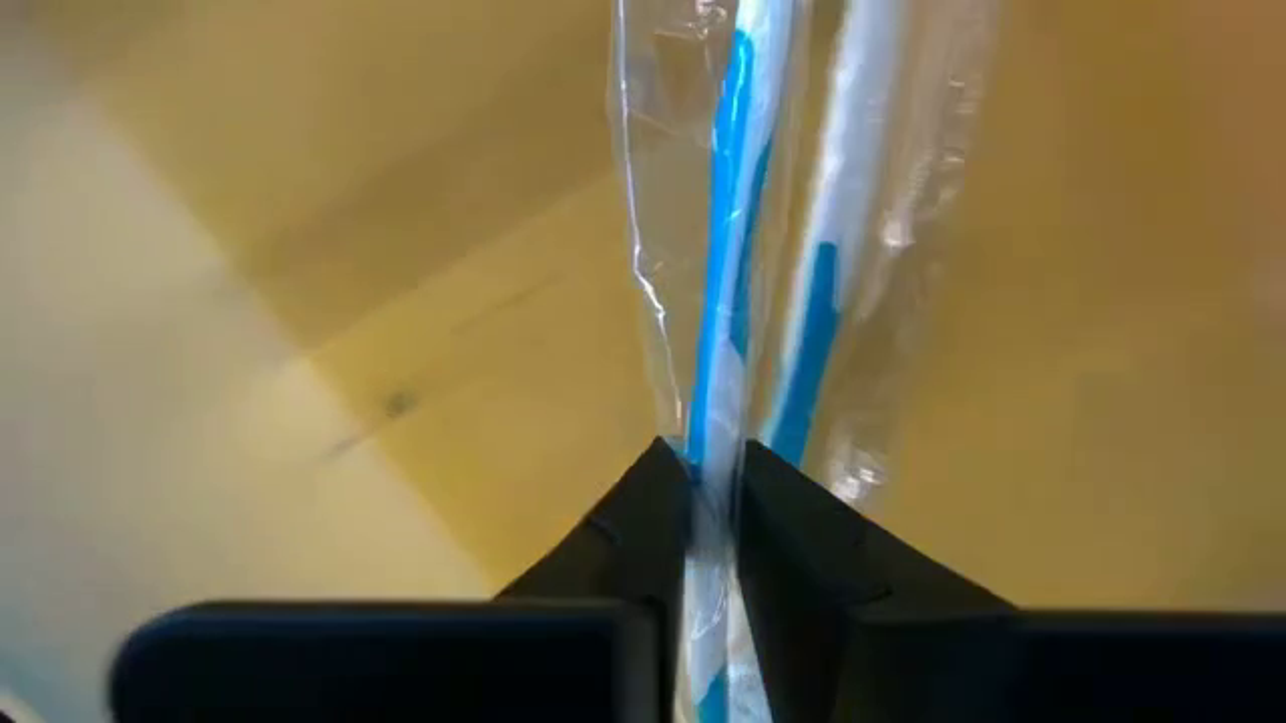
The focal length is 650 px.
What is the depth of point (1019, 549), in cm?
13.8
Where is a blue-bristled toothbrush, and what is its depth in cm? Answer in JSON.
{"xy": [869, 43], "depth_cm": 10.8}
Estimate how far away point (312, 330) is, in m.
0.120
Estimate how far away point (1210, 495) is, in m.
0.134
